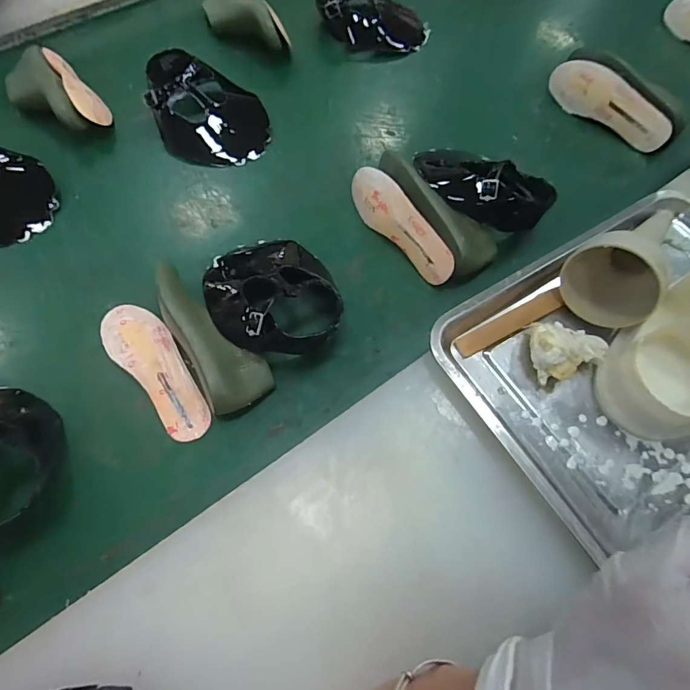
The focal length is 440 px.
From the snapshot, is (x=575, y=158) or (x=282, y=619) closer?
(x=282, y=619)

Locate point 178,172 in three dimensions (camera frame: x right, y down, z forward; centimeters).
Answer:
(-23.6, -24.6, 62.3)

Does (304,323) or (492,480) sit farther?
(304,323)

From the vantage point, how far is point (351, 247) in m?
0.568

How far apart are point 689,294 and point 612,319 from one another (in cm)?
7.6

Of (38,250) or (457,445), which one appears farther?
(38,250)

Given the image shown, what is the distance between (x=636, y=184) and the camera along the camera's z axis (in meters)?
0.615

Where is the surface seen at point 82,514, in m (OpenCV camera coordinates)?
(-0.261, 0.168, 0.434)

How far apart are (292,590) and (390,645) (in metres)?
0.091

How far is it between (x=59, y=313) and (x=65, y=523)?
0.805 feet

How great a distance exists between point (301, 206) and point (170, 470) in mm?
366

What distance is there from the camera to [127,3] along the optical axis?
789 millimetres

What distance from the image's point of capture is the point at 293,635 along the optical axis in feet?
1.194

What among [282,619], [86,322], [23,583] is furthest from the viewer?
[86,322]

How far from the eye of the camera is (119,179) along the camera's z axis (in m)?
0.615

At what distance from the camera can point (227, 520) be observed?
388 millimetres

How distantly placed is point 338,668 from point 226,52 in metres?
0.881

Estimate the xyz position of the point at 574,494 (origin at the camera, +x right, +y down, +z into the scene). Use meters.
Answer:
(0.206, 0.135, 0.393)

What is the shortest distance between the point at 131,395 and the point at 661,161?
0.782m

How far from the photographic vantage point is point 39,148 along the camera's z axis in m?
0.635

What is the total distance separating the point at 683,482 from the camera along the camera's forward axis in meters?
0.393

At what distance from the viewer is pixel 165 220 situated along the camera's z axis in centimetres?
58.3

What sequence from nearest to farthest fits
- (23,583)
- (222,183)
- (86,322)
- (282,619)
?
(282,619), (23,583), (86,322), (222,183)
